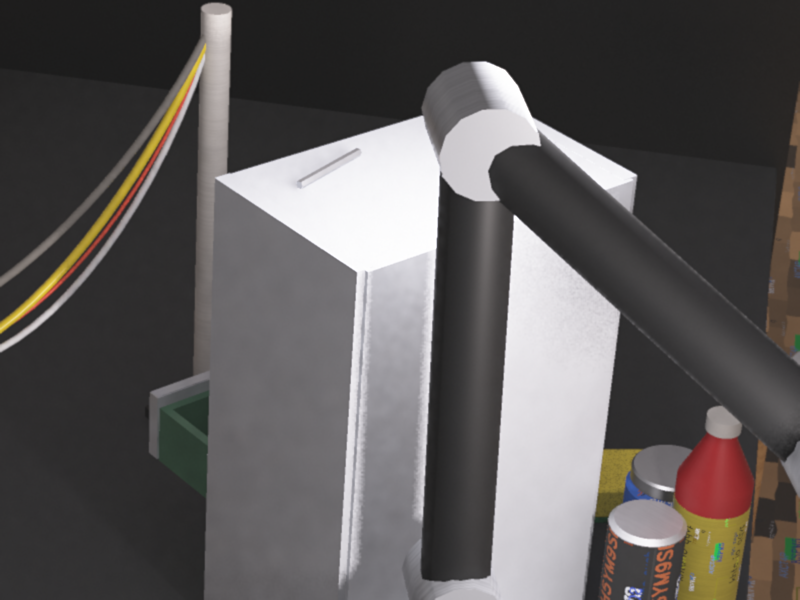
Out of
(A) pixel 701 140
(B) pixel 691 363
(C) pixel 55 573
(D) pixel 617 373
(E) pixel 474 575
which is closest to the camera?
(B) pixel 691 363

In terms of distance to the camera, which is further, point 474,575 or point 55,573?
point 55,573

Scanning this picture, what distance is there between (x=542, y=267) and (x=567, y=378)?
123 mm

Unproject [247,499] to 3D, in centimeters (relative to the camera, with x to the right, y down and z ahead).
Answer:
(-12.3, 16.1, 193.9)

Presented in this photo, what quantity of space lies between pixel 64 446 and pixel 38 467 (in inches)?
1.66

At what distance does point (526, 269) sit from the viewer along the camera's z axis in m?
1.845

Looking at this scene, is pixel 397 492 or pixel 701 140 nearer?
pixel 397 492

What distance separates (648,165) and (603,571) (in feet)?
3.048

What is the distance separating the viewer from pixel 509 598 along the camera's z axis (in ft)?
6.617

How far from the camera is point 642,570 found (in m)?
1.993

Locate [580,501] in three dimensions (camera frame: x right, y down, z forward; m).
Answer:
(0.152, 0.170, 2.023)

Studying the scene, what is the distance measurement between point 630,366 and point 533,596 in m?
0.473

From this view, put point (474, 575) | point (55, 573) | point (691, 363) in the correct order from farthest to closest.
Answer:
point (55, 573)
point (474, 575)
point (691, 363)

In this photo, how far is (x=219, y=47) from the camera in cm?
209.8

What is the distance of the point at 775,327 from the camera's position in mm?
4301

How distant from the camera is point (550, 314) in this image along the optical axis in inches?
74.34

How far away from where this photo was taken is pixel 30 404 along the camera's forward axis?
2326mm

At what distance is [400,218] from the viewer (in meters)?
1.804

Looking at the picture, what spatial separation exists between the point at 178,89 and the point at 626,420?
58.0 centimetres

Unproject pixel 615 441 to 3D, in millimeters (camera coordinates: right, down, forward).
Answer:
(210, 138, 2333)

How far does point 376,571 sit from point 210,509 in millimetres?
179

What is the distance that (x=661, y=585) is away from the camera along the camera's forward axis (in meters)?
2.004
